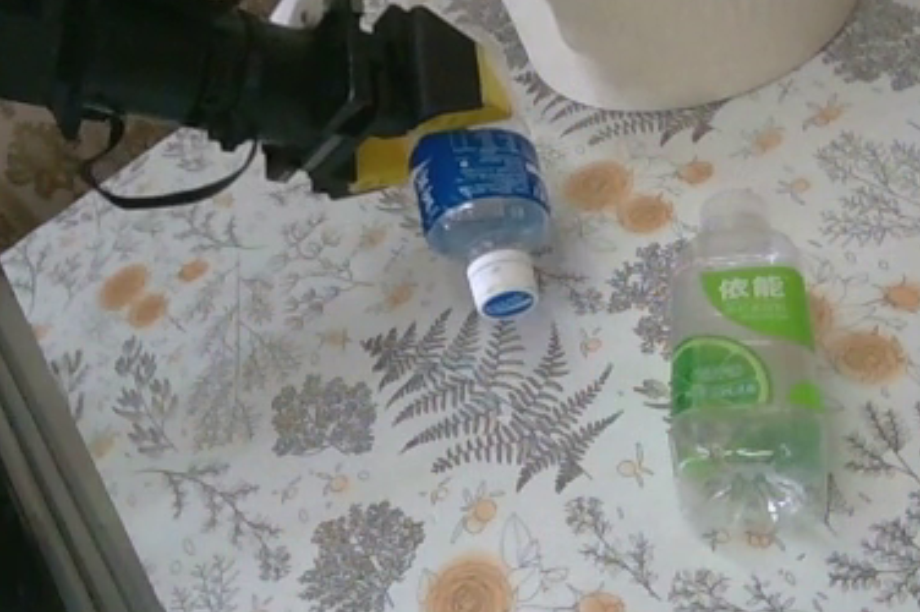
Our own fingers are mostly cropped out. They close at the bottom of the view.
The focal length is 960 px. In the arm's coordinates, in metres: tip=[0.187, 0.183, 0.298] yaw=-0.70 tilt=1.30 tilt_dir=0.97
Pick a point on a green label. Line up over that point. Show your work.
Green label: at (762, 297)
Where the gripper would land: below the picture
Offset right in the picture ~ 0.059 m
Offset up in the picture ~ 0.229 m
Picture right, in the arm's axes = (cos(yaw), sin(yaw)) = (cos(-0.70), sin(-0.70)) = (0.765, -0.644)
Picture up, in the arm's axes = (-sin(yaw), cos(yaw)) = (0.644, 0.765)
Move = offset right * picture right + offset up * picture up = 0.059 * (0.765, -0.644) + 0.229 * (0.644, 0.765) = (0.193, 0.137) m
New position = tip + move = (0.187, 0.183) + (0.193, 0.137) = (0.380, 0.320) m
Length of the move = sqrt(0.193**2 + 0.137**2) = 0.237 m
Lined up already (within 0.02 m)? 0.237 >= 0.02, so no
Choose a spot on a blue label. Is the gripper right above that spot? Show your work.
Blue label: at (483, 162)
Where the gripper would land: below the picture
Offset right in the picture ~ -0.044 m
Offset up in the picture ~ 0.321 m
Picture right, in the arm's axes = (cos(yaw), sin(yaw)) = (cos(-0.70), sin(-0.70)) = (0.765, -0.644)
Picture up, in the arm's axes = (-sin(yaw), cos(yaw)) = (0.644, 0.765)
Move = offset right * picture right + offset up * picture up = -0.044 * (0.765, -0.644) + 0.321 * (0.644, 0.765) = (0.173, 0.274) m
New position = tip + move = (0.187, 0.183) + (0.173, 0.274) = (0.360, 0.457) m
Length of the move = sqrt(0.173**2 + 0.274**2) = 0.324 m
Lined up (within 0.02 m)? 0.324 >= 0.02, so no
